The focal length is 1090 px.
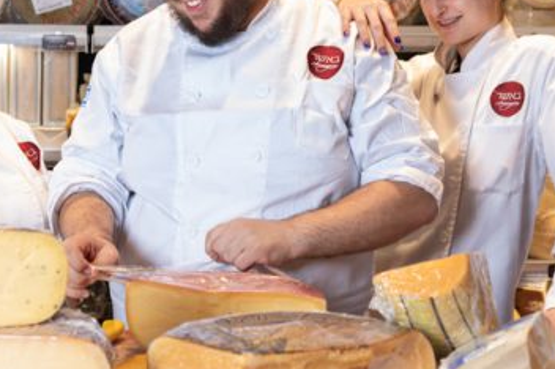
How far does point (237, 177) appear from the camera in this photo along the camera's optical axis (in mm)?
1897

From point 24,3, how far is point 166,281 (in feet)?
7.86

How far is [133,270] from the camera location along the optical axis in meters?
1.51

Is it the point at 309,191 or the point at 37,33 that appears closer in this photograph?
the point at 309,191

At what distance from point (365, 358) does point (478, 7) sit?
134 centimetres

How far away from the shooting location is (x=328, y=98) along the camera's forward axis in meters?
1.92

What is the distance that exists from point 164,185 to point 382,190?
39 centimetres

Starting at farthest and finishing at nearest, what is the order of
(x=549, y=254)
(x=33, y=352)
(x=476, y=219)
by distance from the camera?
(x=549, y=254) → (x=476, y=219) → (x=33, y=352)

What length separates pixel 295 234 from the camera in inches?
65.5

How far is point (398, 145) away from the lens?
6.18 ft

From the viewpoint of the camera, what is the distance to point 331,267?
6.40 ft

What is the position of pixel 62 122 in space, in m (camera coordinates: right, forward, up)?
(-0.73, 3.67, 0.21)

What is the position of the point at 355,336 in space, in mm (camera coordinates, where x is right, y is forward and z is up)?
(80, 1131, -156)

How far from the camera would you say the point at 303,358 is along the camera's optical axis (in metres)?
1.08

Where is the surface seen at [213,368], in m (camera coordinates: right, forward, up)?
(-0.06, 1.10, -0.18)

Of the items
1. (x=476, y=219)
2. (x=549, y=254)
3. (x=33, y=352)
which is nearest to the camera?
(x=33, y=352)

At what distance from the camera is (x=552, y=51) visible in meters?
2.20

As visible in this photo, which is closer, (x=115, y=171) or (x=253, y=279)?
(x=253, y=279)

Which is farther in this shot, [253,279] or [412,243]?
[412,243]

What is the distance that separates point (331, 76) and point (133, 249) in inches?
18.8

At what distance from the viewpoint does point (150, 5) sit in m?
3.56

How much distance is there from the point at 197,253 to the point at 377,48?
484mm

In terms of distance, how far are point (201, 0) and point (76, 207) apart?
0.41 metres
